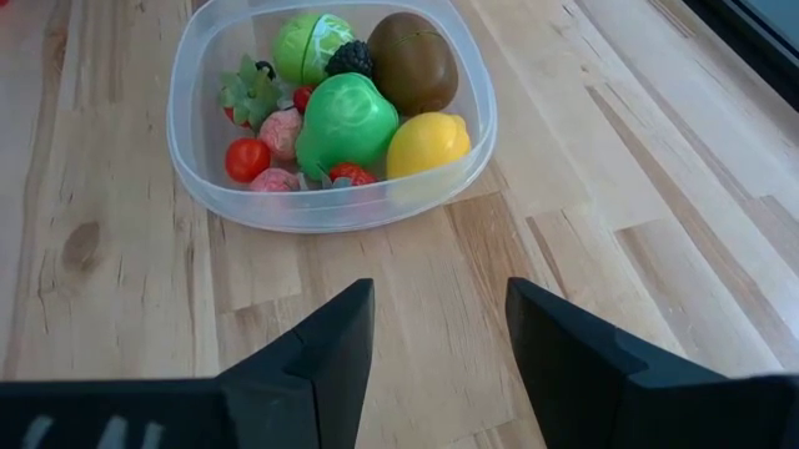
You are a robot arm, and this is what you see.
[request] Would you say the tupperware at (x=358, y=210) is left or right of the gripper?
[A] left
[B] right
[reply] A
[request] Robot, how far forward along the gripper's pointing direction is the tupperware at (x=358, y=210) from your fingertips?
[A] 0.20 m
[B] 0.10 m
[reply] B
